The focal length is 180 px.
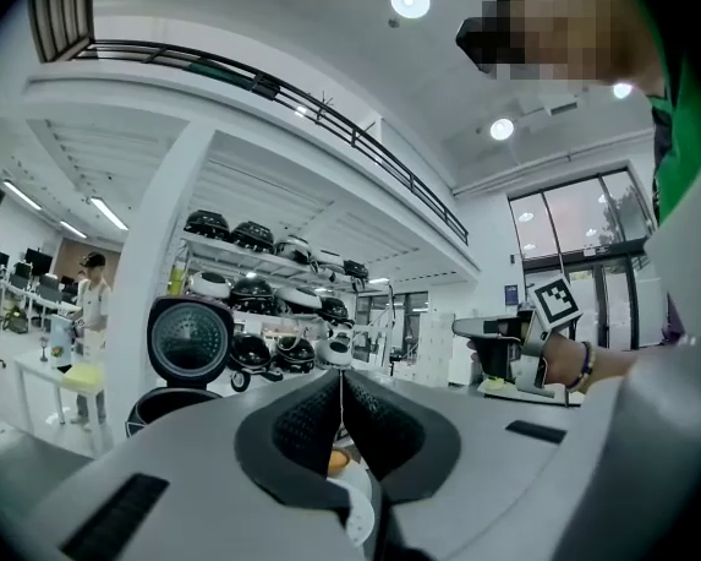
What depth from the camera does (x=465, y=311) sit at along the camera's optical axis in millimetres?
4240

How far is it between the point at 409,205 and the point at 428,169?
274.5 cm

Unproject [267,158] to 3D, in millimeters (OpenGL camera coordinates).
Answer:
(-677, 1017, -1281)

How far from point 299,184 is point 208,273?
4.711ft

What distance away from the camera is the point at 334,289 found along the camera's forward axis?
2.350 meters

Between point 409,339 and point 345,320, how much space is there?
464.9 cm

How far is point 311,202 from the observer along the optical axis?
2.304 meters

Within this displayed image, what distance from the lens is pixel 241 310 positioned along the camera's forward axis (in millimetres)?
1099

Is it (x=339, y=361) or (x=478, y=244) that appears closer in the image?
(x=339, y=361)

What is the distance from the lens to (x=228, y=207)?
2382 mm

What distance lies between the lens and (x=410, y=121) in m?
3.280

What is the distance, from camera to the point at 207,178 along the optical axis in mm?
1739

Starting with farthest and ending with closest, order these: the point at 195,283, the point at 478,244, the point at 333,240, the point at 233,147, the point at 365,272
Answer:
the point at 478,244 > the point at 333,240 > the point at 365,272 > the point at 233,147 > the point at 195,283

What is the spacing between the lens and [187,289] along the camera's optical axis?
943 millimetres

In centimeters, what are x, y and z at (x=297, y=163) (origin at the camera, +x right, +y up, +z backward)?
(-42.6, 97.5, -134.7)

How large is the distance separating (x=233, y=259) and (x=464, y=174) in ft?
20.685

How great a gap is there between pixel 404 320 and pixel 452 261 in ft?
10.173

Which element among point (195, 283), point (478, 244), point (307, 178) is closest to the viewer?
point (195, 283)

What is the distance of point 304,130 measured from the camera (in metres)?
1.293

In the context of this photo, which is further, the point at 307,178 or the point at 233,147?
the point at 307,178

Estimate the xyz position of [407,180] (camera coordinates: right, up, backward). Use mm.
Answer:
(991, 1700, -2875)

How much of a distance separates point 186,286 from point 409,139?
4632mm
